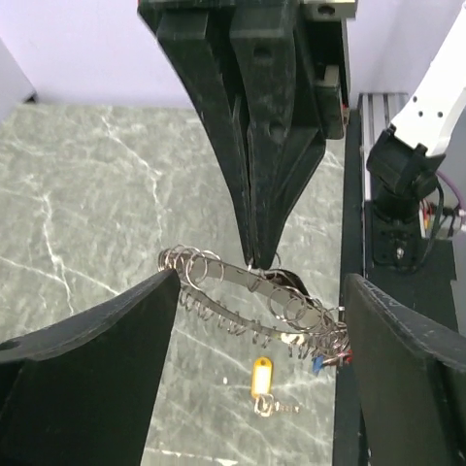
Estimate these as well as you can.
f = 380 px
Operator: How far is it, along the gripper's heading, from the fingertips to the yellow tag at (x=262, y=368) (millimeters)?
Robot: 86 millimeters
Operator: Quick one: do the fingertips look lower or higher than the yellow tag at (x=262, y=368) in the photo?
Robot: higher
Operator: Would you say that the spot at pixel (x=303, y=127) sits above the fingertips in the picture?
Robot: yes
